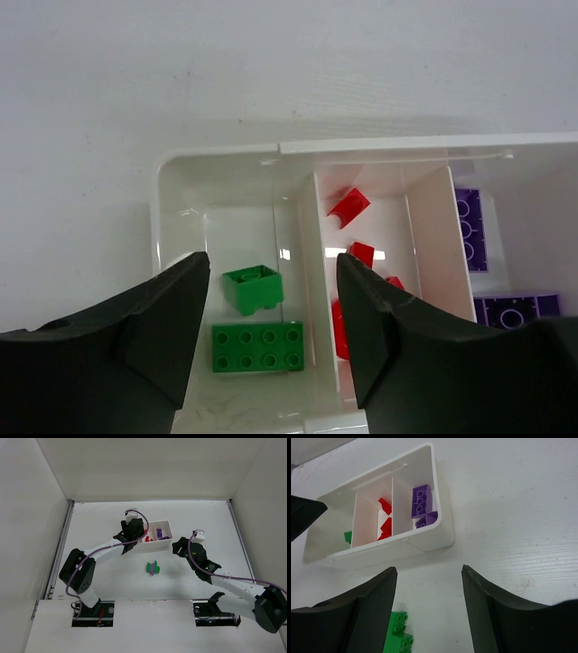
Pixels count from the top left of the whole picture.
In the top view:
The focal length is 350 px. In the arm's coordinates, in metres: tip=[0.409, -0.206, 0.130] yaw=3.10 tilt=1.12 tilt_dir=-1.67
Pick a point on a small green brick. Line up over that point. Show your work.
Small green brick: pixel (252, 289)
Spot straight below the gripper: (268, 276)
Error right in the picture ~ -0.010 m
Error up in the picture ~ -0.008 m
Picture right, in the arm's axes = (cos(yaw), sin(yaw)) = (cos(3.10), sin(3.10)) = (-0.999, 0.042)
Picture up, in the arm's axes = (-sin(yaw), cos(yaw)) = (-0.042, -0.999)
Move = error right * picture right + error up * picture up = -0.010 * (-0.999, 0.042) + (-0.008) * (-0.042, -0.999) = (0.010, 0.008) m
Target = tip + move = (0.409, -0.206) + (0.010, 0.008) = (0.419, -0.198) m
Length of the move = sqrt(0.010**2 + 0.008**2) = 0.013 m
Lined up to begin with (within 0.02 m)? 0.013 < 0.02, so yes
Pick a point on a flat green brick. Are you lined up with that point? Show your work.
Flat green brick: pixel (258, 347)
Spot straight below the gripper: (268, 276)
Error right in the picture ~ -0.006 m
Error up in the picture ~ -0.046 m
Picture right, in the arm's axes = (cos(yaw), sin(yaw)) = (cos(3.10), sin(3.10)) = (-0.999, 0.042)
Picture up, in the arm's axes = (-sin(yaw), cos(yaw)) = (-0.042, -0.999)
Move = error right * picture right + error up * picture up = -0.006 * (-0.999, 0.042) + (-0.046) * (-0.042, -0.999) = (0.008, 0.046) m
Target = tip + move = (0.409, -0.206) + (0.008, 0.046) = (0.417, -0.160) m
Length of the move = sqrt(0.008**2 + 0.046**2) = 0.047 m
Lined up (within 0.02 m)? 0.047 >= 0.02, so no
